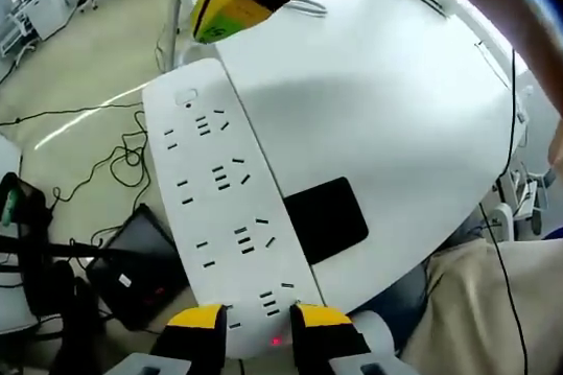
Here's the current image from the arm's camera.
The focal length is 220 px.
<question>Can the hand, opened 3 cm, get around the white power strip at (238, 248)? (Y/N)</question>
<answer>N</answer>
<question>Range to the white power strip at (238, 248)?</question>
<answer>About 12.9 cm from the camera.</answer>
